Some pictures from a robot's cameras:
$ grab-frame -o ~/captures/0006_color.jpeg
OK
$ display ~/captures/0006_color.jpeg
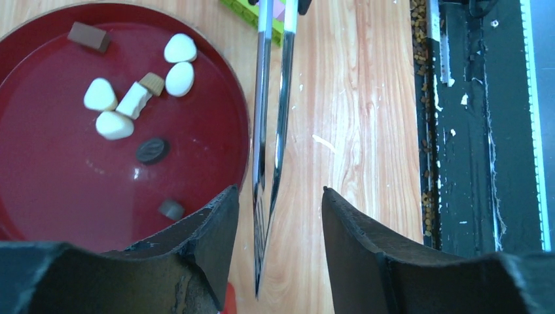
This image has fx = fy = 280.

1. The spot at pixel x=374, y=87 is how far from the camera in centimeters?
about 33.5 centimeters
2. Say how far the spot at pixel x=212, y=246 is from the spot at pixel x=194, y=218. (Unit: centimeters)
about 1.6 centimeters
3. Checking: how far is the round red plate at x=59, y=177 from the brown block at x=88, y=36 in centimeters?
about 15.5 centimeters
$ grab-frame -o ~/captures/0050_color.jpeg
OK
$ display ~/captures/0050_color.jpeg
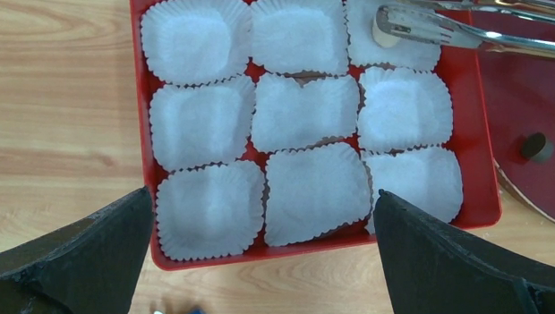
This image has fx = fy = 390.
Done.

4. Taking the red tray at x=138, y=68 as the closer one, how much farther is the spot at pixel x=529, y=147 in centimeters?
about 6.8 centimeters
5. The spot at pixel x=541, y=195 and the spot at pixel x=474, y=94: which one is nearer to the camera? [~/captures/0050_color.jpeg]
the spot at pixel x=474, y=94
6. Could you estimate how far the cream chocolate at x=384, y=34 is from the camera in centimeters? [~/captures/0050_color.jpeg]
about 31.9 centimeters
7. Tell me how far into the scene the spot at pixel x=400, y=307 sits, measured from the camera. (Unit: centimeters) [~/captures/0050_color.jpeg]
about 12.2 centimeters
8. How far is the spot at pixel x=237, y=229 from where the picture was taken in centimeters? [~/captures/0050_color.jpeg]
about 29.0 centimeters
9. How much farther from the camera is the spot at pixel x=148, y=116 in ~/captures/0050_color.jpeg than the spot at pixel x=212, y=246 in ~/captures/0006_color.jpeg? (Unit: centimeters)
20.1 centimeters
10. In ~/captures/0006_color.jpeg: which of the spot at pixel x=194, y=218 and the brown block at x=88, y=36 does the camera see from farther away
the brown block at x=88, y=36
